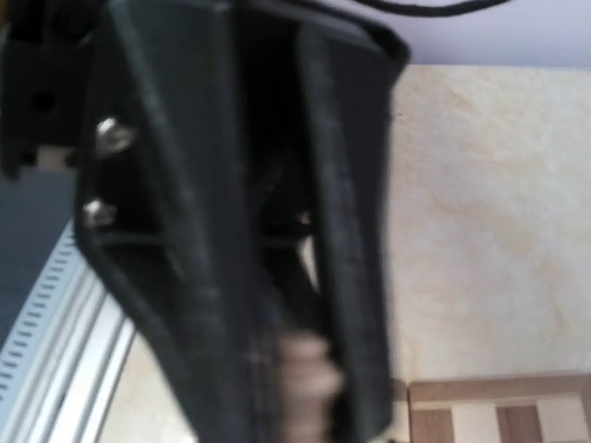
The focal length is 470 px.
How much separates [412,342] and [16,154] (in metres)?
0.32

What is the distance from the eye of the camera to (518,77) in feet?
1.97

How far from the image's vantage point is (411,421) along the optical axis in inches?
11.63

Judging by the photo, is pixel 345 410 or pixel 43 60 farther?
pixel 43 60

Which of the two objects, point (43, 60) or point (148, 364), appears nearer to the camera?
point (43, 60)

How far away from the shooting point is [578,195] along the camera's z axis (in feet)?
1.46

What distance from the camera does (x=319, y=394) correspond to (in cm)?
7.7

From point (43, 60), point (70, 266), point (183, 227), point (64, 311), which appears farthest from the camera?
point (70, 266)

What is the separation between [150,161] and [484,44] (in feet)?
2.28

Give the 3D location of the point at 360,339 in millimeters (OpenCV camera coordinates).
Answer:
(11, 18, 73)

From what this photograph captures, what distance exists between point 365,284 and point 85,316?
403mm

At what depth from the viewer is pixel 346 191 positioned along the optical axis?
3.22 inches

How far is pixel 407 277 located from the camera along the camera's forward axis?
40.5cm

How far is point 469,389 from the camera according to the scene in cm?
30.4

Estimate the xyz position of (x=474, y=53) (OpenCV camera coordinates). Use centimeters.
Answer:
(27.3, -25.0, 65.4)

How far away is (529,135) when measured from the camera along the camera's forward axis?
516mm

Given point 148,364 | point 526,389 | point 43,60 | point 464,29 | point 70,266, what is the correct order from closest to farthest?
point 43,60
point 526,389
point 148,364
point 70,266
point 464,29

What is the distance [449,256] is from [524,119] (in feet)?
0.80

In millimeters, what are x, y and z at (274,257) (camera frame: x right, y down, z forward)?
(-4, 9, 120)

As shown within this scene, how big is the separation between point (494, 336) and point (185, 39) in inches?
13.97

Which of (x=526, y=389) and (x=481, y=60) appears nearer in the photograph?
(x=526, y=389)

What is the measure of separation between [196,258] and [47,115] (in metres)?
0.07

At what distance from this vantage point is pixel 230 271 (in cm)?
6.4
